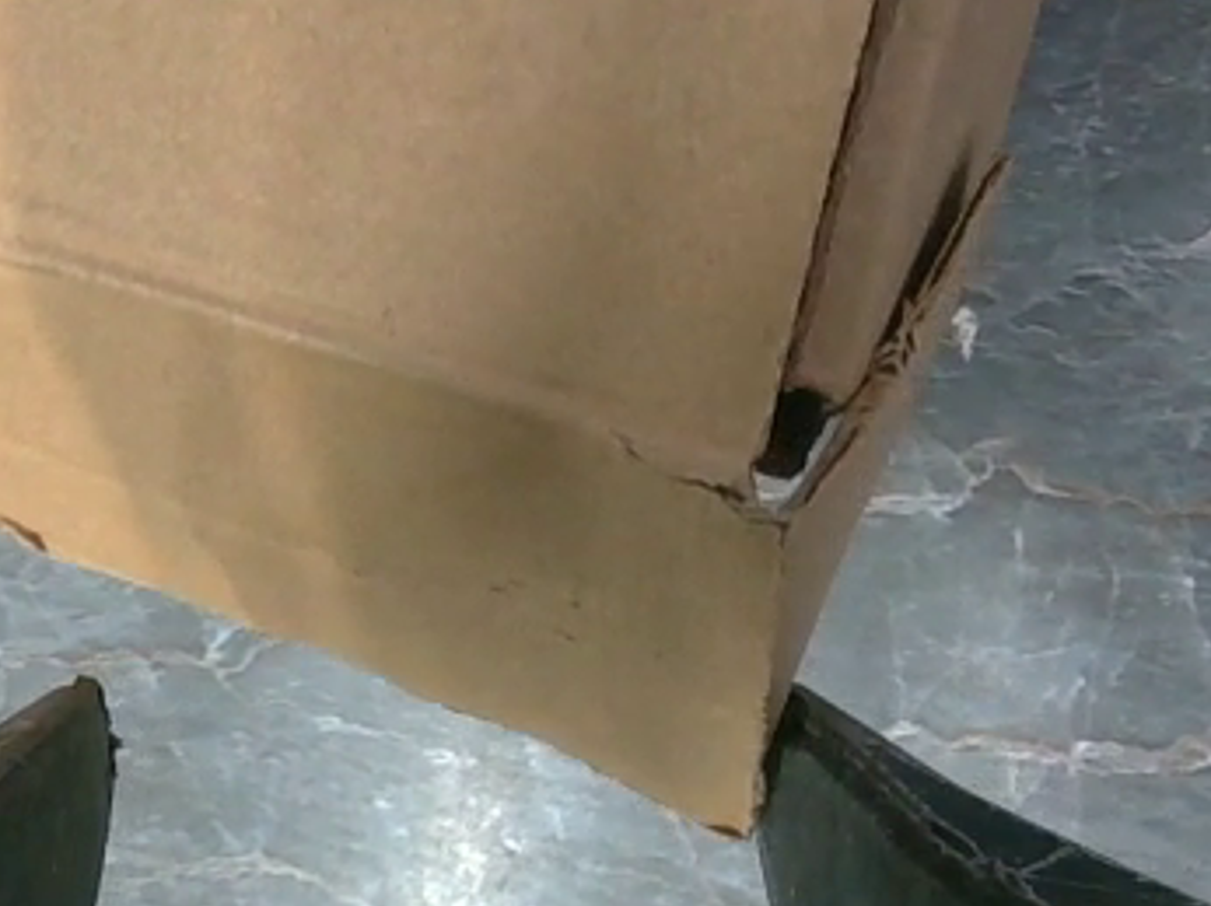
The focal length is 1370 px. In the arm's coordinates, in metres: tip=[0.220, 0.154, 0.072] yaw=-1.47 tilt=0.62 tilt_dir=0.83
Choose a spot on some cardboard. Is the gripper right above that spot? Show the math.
Cardboard: pixel (313, 176)
Going straight down, the gripper lands at: (609, 516)
Error right in the image ≈ -0.001 m
Error up in the image ≈ 0.060 m
Image right, in the arm's axes = (cos(yaw), sin(yaw)) = (cos(-1.47), sin(-1.47)) = (0.101, -0.995)
Image up, in the arm's axes = (-sin(yaw), cos(yaw)) = (0.995, 0.101)
Move = error right × image right + error up × image up = -0.001 × (0.101, -0.995) + 0.060 × (0.995, 0.101) = (0.060, 0.007) m
Goal = tip + move = (0.220, 0.154) + (0.060, 0.007) = (0.280, 0.161) m
Distance to move = √(0.060² + 0.007²) = 0.060 m
Lined up (within 0.02 m)? 0.060 ≥ 0.02, so no
